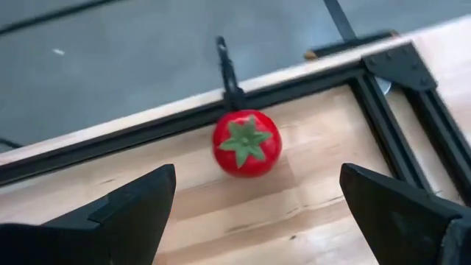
> Compute the distance along the gripper's forward axis from the finger tips to the tomato at (247,143). Tell me briefly.
The tomato at (247,143) is 10.9cm ahead.
> what sideways move puts the gripper in line with the tomato at (247,143)? Tell me briefly.
0.3cm left or so.
